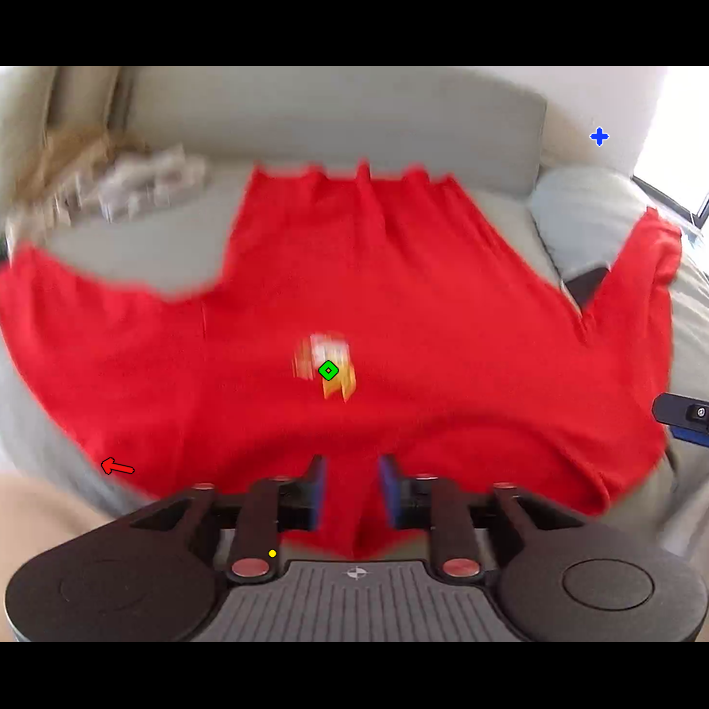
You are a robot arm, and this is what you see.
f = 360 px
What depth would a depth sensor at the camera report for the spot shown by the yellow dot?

62 millimetres.

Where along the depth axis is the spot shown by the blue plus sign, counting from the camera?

613 millimetres.

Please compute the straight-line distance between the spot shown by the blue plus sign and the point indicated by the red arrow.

1074 millimetres.

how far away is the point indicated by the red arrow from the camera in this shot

180 millimetres.

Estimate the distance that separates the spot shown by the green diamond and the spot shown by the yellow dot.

184 millimetres.

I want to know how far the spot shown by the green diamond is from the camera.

244 millimetres.

